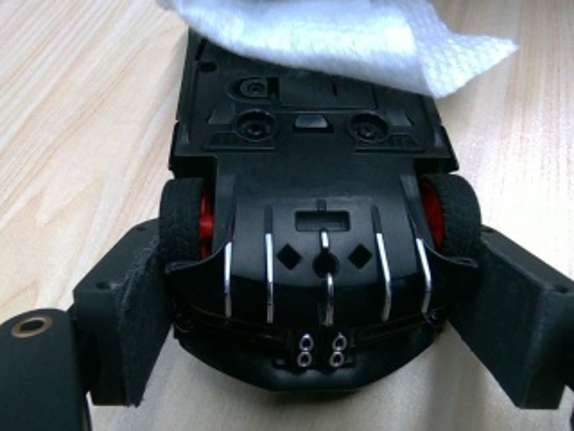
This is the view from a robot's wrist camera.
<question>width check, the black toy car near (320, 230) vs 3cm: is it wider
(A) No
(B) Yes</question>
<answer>(B)</answer>
